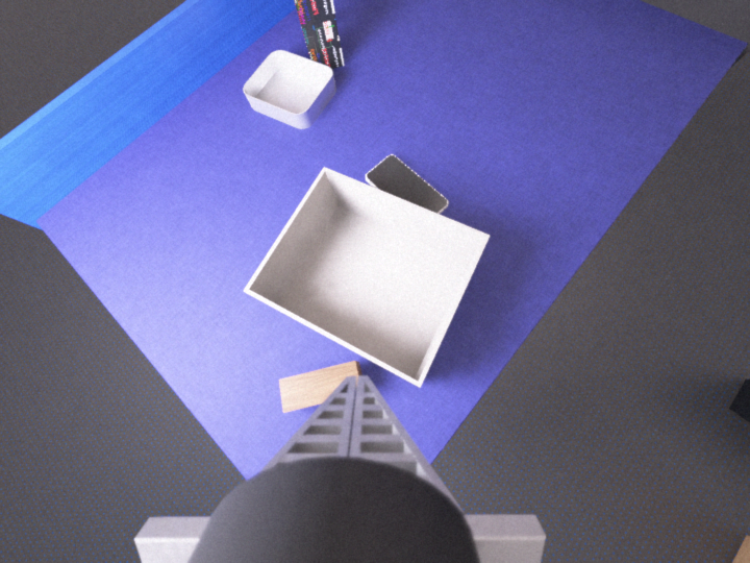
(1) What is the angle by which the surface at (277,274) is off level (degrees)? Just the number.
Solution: 90
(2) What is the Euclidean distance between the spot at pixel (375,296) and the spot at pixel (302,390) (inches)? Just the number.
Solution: 6.5
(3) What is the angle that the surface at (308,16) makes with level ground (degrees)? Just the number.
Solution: 90
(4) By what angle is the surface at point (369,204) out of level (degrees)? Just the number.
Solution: 90
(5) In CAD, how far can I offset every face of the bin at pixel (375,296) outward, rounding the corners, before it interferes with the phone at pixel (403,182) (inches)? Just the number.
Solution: 0.7
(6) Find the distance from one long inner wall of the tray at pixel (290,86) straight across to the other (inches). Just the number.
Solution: 4.7
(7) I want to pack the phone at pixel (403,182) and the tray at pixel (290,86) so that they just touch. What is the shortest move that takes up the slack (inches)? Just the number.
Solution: 6.3
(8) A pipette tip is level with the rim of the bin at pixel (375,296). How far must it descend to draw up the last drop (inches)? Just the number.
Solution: 3.6
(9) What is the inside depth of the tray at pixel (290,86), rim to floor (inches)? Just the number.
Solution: 1.3
